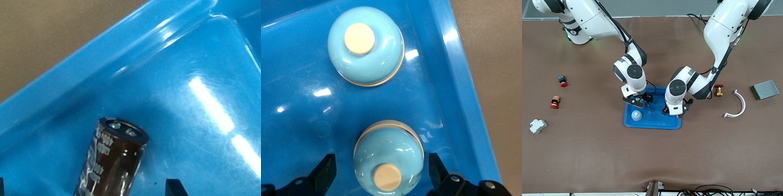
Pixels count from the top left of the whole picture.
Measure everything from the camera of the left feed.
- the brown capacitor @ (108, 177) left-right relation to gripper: right
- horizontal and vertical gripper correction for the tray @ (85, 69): 0cm to the right, 7cm up
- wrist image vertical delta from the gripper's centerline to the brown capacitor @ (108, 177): 2cm up
